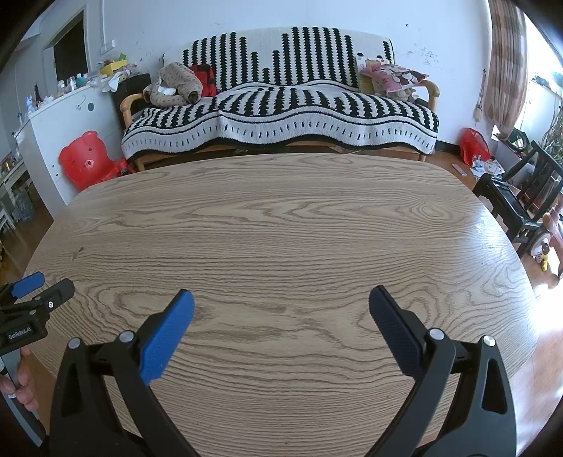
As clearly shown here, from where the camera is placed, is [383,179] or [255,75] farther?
[255,75]

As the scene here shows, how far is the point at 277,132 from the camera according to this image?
0.862m

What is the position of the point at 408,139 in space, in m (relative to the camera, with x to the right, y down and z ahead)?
(0.592, -0.428, 0.828)

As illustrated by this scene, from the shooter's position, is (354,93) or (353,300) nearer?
(353,300)

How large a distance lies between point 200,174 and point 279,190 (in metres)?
0.191

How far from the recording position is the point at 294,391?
15.9 centimetres

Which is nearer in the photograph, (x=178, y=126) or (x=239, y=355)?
(x=239, y=355)

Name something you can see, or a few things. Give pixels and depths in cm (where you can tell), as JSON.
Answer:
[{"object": "floor", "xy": [448, 160], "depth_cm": 144.8}, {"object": "red bag", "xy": [473, 146]}, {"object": "black chair", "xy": [520, 200]}]

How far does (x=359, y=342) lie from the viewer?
190 millimetres

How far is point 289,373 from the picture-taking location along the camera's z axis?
0.569 ft

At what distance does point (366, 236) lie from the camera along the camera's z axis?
293 mm

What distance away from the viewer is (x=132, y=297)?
0.231 metres

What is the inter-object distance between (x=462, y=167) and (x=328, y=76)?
1409 millimetres

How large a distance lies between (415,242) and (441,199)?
0.537 ft

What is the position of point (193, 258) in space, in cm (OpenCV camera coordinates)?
(-12.2, 3.9, 27.8)

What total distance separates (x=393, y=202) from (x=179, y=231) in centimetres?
36.2

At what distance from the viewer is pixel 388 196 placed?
357mm

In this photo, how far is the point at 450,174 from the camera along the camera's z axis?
42.0 cm
